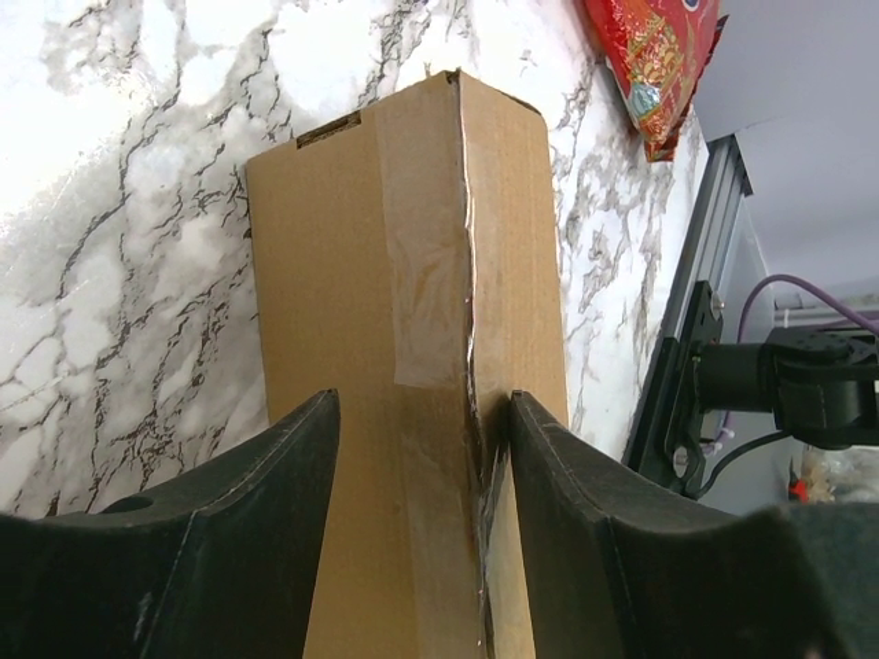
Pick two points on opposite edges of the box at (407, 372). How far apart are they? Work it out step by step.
True size ~ 10.4 cm
Edge pixels: (266, 384), (562, 359)
Size in pixels = sqrt((562 - 266)**2 + (384 - 359)**2) = 297 px
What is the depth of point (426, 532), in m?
0.148
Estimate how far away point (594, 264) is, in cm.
38.4
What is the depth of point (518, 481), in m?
0.121
